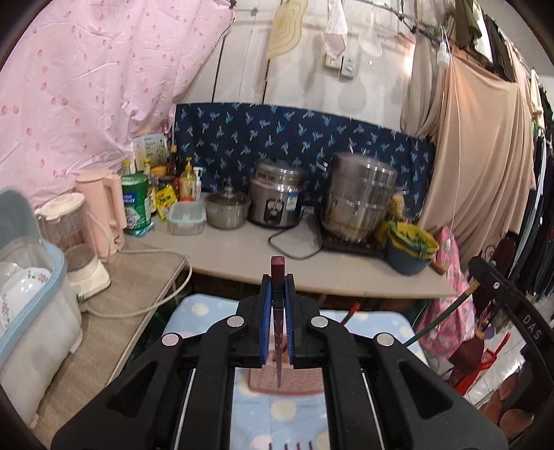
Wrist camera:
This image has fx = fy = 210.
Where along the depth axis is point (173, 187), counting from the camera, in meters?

0.871

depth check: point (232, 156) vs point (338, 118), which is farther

point (232, 156)

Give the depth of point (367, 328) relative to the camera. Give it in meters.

0.513

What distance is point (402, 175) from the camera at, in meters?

0.986

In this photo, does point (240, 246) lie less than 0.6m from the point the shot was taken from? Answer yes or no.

no

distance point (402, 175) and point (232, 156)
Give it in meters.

0.916

